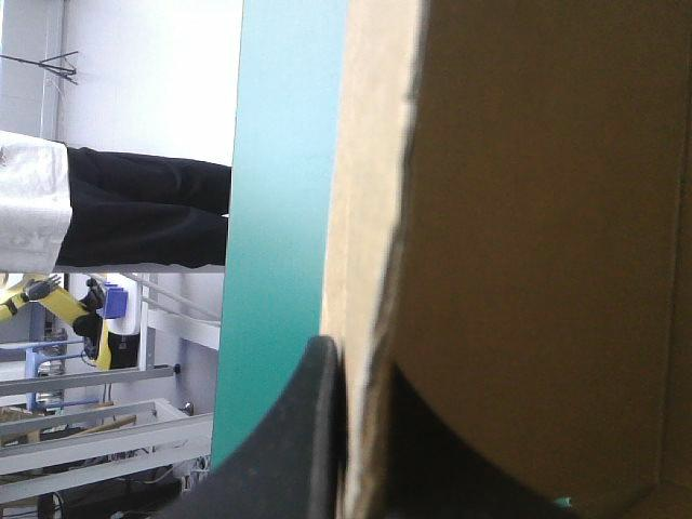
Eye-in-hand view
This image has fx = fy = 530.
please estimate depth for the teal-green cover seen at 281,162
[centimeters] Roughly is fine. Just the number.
50
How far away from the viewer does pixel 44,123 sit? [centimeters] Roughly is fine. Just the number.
401
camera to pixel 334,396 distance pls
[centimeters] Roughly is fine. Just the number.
9
